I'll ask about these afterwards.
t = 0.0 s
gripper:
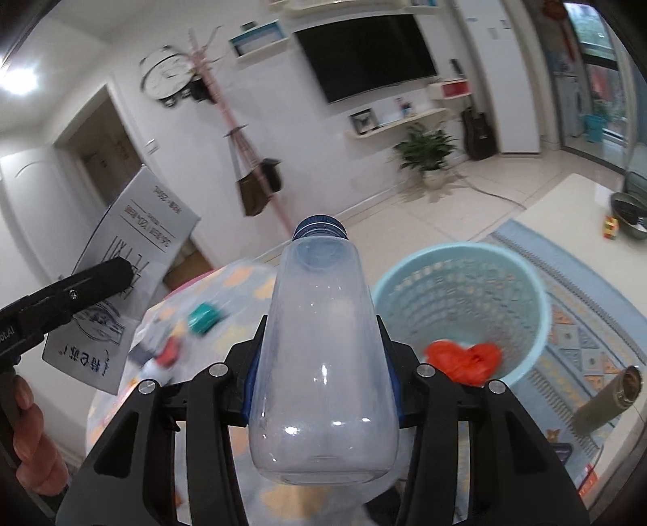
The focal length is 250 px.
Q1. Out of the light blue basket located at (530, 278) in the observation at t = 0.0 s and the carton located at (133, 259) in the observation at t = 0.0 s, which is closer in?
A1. Out of the light blue basket located at (530, 278) in the observation at t = 0.0 s and the carton located at (133, 259) in the observation at t = 0.0 s, closest to the camera is the carton.

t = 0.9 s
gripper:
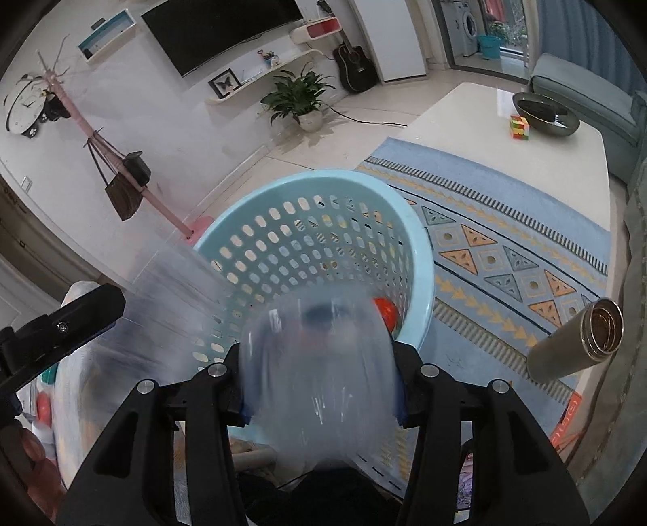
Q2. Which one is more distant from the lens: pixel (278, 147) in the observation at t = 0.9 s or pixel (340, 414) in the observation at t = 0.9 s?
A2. Between pixel (340, 414) in the observation at t = 0.9 s and pixel (278, 147) in the observation at t = 0.9 s, the one that lies farther from the camera is pixel (278, 147) in the observation at t = 0.9 s.

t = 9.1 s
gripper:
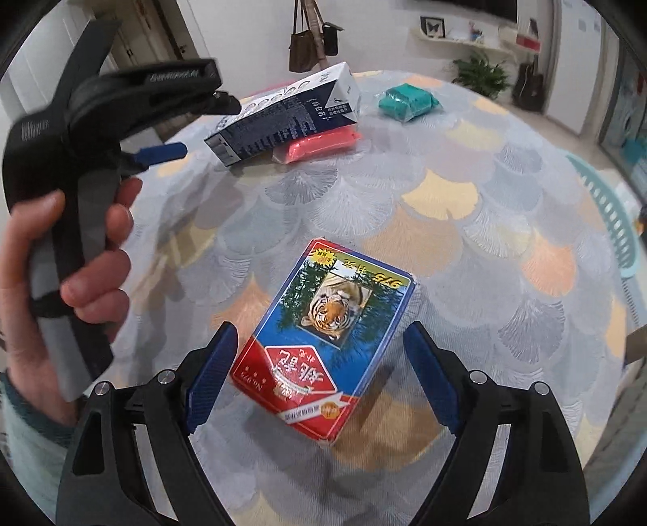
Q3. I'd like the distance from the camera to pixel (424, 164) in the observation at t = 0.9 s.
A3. In camera coordinates, pixel (424, 164) in the observation at t = 0.9 s has a depth of 0.56 m.

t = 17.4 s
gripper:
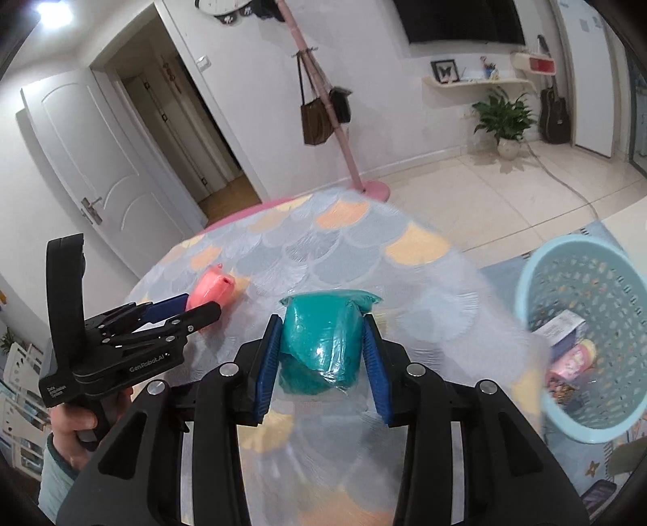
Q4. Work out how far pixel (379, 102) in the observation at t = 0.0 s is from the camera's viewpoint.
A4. The distance between the lens and pixel (379, 102) in the observation at t = 0.0 s is 1.59 m.

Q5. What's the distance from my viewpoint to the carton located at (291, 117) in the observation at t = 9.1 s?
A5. In camera coordinates, the carton located at (291, 117) in the observation at t = 9.1 s has a depth of 0.17 m.

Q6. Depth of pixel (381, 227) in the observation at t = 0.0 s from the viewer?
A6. From the look of it, pixel (381, 227) in the observation at t = 0.0 s is 1.70 m from the camera.

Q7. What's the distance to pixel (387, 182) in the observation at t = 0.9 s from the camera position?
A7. Relative to the camera, pixel (387, 182) in the observation at t = 0.9 s sits at a depth of 0.57 m.

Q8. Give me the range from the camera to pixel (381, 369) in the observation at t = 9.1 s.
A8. Pixel (381, 369) in the observation at t = 9.1 s sits 0.11 m from the camera.

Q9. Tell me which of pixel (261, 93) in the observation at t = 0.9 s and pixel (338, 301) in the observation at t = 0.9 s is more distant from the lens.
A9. Of the two, pixel (261, 93) in the observation at t = 0.9 s and pixel (338, 301) in the observation at t = 0.9 s, the farther is pixel (261, 93) in the observation at t = 0.9 s.

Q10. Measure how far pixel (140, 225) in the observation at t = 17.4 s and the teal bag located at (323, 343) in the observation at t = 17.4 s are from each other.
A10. distance from pixel (140, 225) in the observation at t = 17.4 s to the teal bag located at (323, 343) in the observation at t = 17.4 s is roughly 1.83 m

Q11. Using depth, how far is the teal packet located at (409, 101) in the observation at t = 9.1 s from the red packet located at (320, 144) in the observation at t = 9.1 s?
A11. The actual distance between the teal packet located at (409, 101) in the observation at t = 9.1 s and the red packet located at (320, 144) in the observation at t = 9.1 s is close to 0.10 m.

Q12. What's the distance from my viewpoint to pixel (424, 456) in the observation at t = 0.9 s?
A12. Pixel (424, 456) in the observation at t = 0.9 s lies at roughly 0.04 m from the camera.

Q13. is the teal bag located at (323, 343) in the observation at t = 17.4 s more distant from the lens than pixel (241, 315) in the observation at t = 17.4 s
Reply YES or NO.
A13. NO.

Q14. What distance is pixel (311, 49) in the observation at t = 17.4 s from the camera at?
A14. Pixel (311, 49) in the observation at t = 17.4 s lies at roughly 0.95 m from the camera.

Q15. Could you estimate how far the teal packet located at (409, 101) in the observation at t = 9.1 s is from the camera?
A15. The camera depth at the teal packet located at (409, 101) in the observation at t = 9.1 s is 0.18 m.

